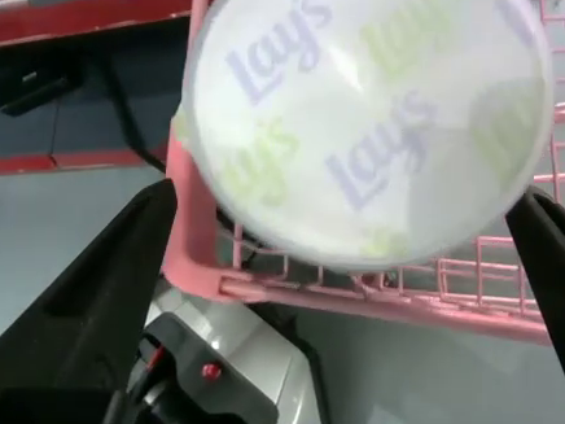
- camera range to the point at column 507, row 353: 72.5 cm
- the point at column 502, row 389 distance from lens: 71.0 cm
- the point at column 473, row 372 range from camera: 72.6 cm
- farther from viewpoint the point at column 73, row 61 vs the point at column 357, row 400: the point at column 73, row 61
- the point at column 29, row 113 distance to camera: 105.0 cm
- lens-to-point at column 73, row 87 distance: 100.4 cm
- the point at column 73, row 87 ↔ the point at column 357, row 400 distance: 91.5 cm
